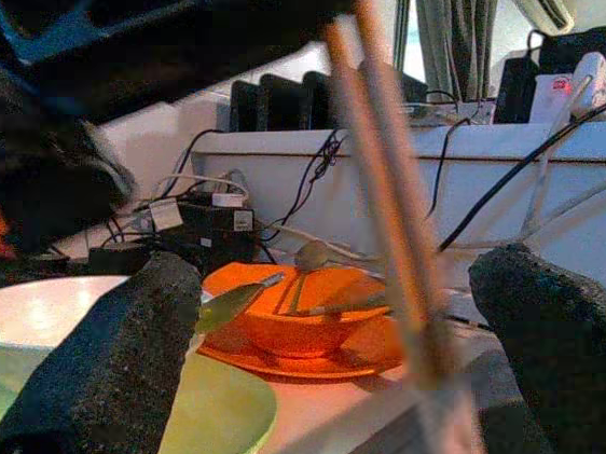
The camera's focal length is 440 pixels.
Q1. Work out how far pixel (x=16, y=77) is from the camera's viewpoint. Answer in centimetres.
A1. about 7.4 centimeters

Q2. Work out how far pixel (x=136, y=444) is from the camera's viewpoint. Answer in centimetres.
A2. about 6.6 centimeters

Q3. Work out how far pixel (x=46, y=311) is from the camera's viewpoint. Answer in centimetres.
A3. about 32.2 centimeters

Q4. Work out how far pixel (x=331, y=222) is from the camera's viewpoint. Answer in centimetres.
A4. about 62.5 centimeters

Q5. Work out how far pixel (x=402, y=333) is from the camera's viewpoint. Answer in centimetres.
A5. about 9.8 centimeters

